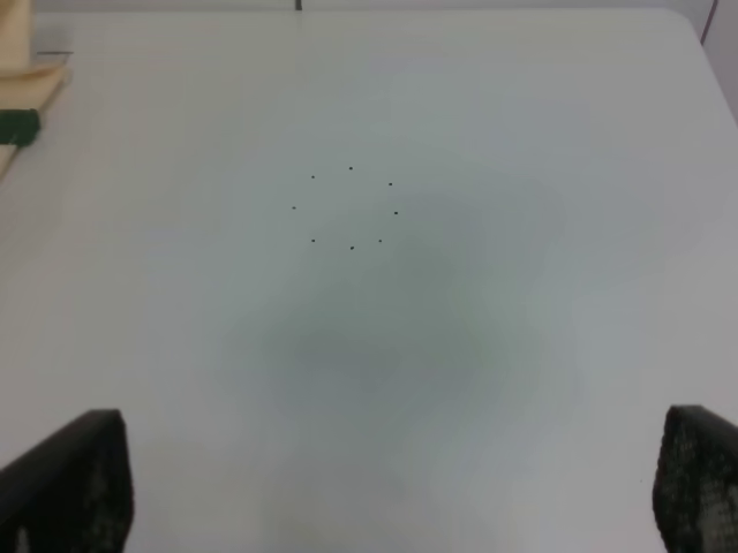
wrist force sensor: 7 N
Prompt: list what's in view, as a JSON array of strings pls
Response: ["pale work surface", "ring of small black dots", "black gripper fingers", "beige object with a dark green part"]

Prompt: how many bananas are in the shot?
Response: none, zero bananas

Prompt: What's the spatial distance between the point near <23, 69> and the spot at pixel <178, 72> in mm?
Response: It's about 131 millimetres.

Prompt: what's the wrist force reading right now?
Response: The wrist force sensor reads 7 N.

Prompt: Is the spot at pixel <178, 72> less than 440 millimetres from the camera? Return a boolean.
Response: false

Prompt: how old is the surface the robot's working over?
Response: Can't tell its age from a photo.

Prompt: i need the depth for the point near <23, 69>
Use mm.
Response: Its depth is about 626 millimetres.

